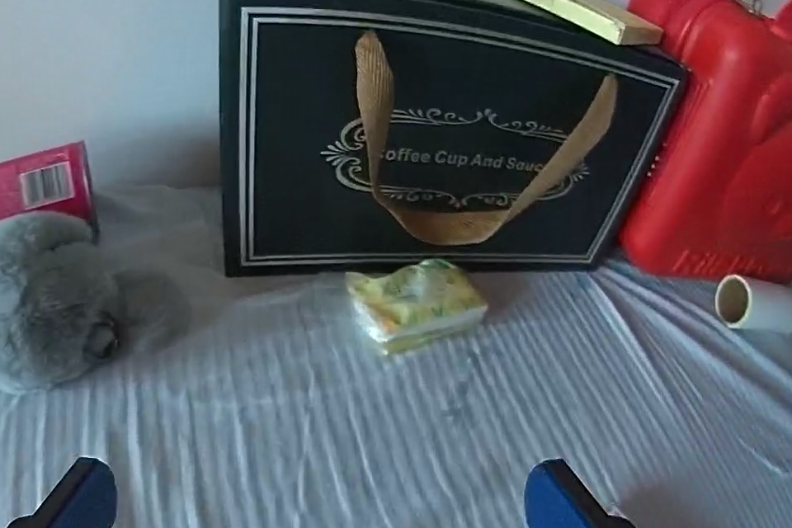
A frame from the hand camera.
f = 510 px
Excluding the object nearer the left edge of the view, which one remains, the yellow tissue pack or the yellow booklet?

The yellow booklet

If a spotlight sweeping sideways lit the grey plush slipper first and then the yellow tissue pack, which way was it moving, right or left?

Right

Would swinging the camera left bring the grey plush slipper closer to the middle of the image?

Yes

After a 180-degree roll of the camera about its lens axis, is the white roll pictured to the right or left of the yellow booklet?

Left

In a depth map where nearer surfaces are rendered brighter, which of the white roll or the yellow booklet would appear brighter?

The yellow booklet

